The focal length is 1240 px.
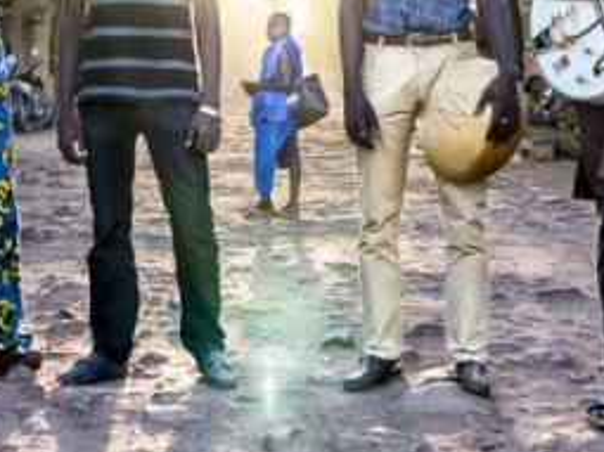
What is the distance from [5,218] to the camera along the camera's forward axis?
14.1 feet

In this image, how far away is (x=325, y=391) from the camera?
4250 millimetres

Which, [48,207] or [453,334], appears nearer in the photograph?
[453,334]

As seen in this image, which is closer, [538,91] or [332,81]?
[538,91]

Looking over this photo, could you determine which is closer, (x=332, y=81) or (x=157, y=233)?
(x=157, y=233)

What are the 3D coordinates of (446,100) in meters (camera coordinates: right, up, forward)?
(0.47, 0.41, 4.00)

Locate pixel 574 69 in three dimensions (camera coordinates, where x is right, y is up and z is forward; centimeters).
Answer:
(84, 48, 380)

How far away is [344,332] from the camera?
5164 millimetres

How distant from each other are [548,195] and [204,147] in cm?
699

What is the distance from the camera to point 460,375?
4.21 metres

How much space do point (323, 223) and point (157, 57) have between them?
4.90m

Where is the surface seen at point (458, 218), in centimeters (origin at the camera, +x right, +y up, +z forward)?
(51, 3, 408)

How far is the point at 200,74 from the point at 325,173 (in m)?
9.04

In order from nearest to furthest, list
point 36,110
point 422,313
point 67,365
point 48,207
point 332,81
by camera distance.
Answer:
point 67,365, point 422,313, point 48,207, point 36,110, point 332,81

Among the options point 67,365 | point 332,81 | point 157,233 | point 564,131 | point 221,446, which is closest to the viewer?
point 221,446

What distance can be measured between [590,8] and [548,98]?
44.0ft

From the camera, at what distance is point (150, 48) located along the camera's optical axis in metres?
4.19

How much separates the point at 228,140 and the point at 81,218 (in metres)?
9.60

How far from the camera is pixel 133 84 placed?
417 cm

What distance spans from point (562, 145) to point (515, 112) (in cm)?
1147

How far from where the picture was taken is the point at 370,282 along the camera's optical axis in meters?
4.20

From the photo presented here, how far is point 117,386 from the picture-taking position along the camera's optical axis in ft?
14.2

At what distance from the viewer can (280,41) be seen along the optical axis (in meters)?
9.51
